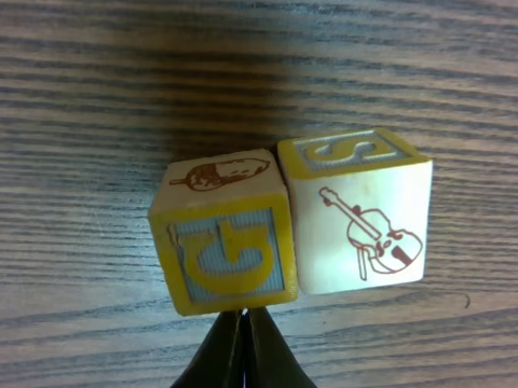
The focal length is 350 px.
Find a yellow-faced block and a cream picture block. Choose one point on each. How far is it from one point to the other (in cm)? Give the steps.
Yellow-faced block: pixel (218, 215), depth ≈ 7.3 cm
Cream picture block: pixel (357, 172), depth ≈ 7.1 cm
Difference across the image ≈ 3.0 cm
Depth difference = 7.3 - 7.1 = 0.2 cm
Distance = sqrt(difference across the image^2 + depth difference^2) = sqrt(3.0^2 + 0.2^2) = 3.0 cm
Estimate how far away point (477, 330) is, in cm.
13.0
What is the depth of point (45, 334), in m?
0.125
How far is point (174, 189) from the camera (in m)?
0.082
